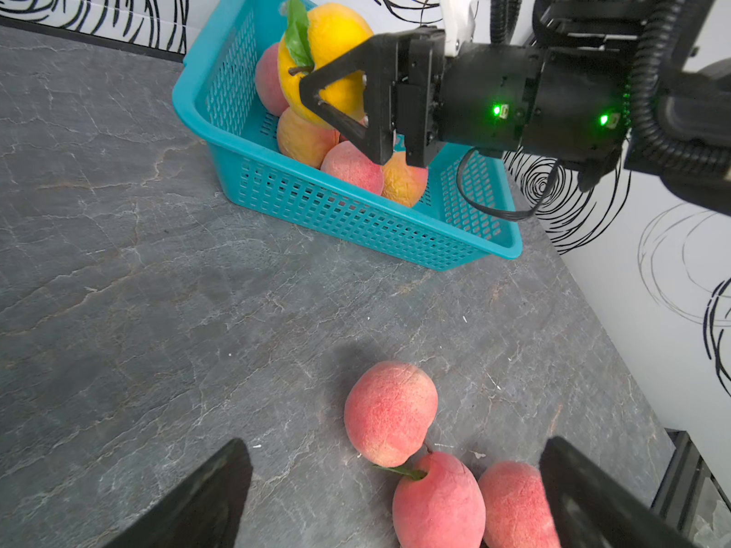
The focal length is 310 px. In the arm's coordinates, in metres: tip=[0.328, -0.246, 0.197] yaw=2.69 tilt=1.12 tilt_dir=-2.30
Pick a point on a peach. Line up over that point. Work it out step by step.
Peach: pixel (307, 141)
Where the gripper would land: (272, 475)
Gap right in the picture: about -0.036 m, ignoring height (the point only appears right of the landing spot because of the viewpoint)
Gap up in the picture: about 0.292 m
Picture right, in the arm's axes = (cos(yaw), sin(yaw)) = (cos(2.69), sin(2.69)) = (-0.900, 0.436)
Picture up, in the arm's axes = (-sin(yaw), cos(yaw)) = (-0.436, -0.900)
Move = gap right * picture right + gap up * picture up = -0.036 * (-0.900, 0.436) + 0.292 * (-0.436, -0.900) = (-0.095, -0.278) m
Target = tip + move = (0.328, -0.246) + (-0.095, -0.278) = (0.233, -0.524) m
Distance to move = sqrt((-0.095)^2 + (-0.278)^2) = 0.294 m
Lined up before moving (within 0.02 m)? 0.294 >= 0.02, so no
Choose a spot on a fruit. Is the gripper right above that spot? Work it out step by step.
Fruit: pixel (392, 396)
Where the gripper would land: (272, 475)
Gap right in the picture: about 0.068 m
Gap up in the picture: about 0.048 m
Picture right, in the arm's axes = (cos(yaw), sin(yaw)) = (cos(2.69), sin(2.69)) = (-0.900, 0.436)
Picture up, in the arm's axes = (-sin(yaw), cos(yaw)) = (-0.436, -0.900)
Move = gap right * picture right + gap up * picture up = 0.068 * (-0.900, 0.436) + 0.048 * (-0.436, -0.900) = (-0.082, -0.014) m
Target = tip + move = (0.328, -0.246) + (-0.082, -0.014) = (0.246, -0.260) m
Distance to move = sqrt((-0.082)^2 + (-0.014)^2) = 0.083 m
Lined up (within 0.02 m)? 0.083 >= 0.02, so no
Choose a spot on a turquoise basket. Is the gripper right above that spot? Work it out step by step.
Turquoise basket: pixel (441, 235)
Where the gripper would land: (272, 475)
Gap right in the picture: about 0.111 m
Gap up in the picture: about 0.202 m
Picture right, in the arm's axes = (cos(yaw), sin(yaw)) = (cos(2.69), sin(2.69)) = (-0.900, 0.436)
Picture up, in the arm's axes = (-sin(yaw), cos(yaw)) = (-0.436, -0.900)
Move = gap right * picture right + gap up * picture up = 0.111 * (-0.900, 0.436) + 0.202 * (-0.436, -0.900) = (-0.188, -0.133) m
Target = tip + move = (0.328, -0.246) + (-0.188, -0.133) = (0.140, -0.379) m
Distance to move = sqrt((-0.188)^2 + (-0.133)^2) = 0.230 m
Lined up (within 0.02 m)? 0.230 >= 0.02, so no
